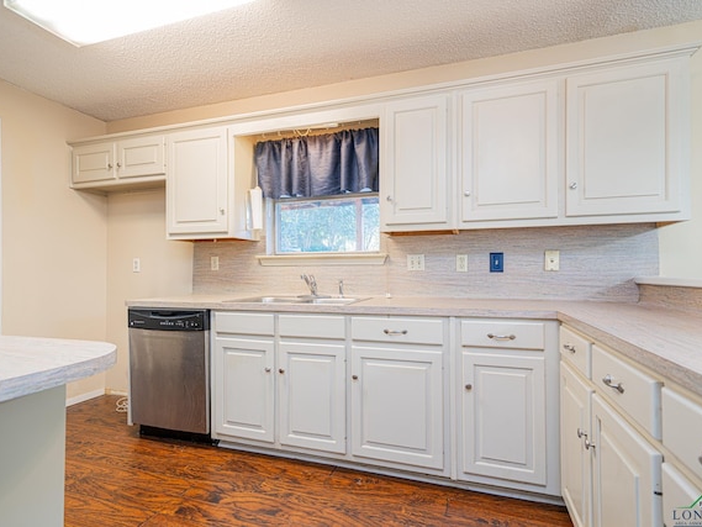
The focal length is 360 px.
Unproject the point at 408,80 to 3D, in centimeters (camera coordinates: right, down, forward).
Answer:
(41, -128, 251)

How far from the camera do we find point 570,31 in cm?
208

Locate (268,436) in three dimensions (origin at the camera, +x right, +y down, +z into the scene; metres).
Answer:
(-0.48, 1.01, 2.11)

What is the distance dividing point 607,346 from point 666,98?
1.43m

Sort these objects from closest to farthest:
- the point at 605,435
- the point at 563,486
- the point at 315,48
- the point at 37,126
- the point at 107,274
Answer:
the point at 605,435 → the point at 563,486 → the point at 315,48 → the point at 37,126 → the point at 107,274

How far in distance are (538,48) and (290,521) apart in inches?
117

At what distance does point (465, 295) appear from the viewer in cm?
233

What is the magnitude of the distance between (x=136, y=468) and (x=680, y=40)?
12.8 feet

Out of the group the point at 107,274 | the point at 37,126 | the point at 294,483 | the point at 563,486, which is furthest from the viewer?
the point at 107,274

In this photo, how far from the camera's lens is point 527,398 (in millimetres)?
1667

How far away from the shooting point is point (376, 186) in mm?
2529

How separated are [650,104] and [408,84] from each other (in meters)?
1.41

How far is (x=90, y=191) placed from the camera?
324 cm

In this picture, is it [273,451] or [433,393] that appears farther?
[273,451]

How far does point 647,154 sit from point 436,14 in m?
1.32

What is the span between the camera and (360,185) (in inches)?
99.1

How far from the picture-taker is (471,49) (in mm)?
2267

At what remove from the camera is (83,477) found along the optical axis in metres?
1.97

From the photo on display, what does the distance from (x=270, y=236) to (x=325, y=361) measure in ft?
4.17

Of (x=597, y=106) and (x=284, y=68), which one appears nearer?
(x=597, y=106)

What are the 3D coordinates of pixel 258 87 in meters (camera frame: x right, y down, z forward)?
(-0.71, -1.35, 2.77)

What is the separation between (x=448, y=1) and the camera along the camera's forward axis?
1.86 metres

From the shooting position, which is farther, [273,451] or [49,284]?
[49,284]
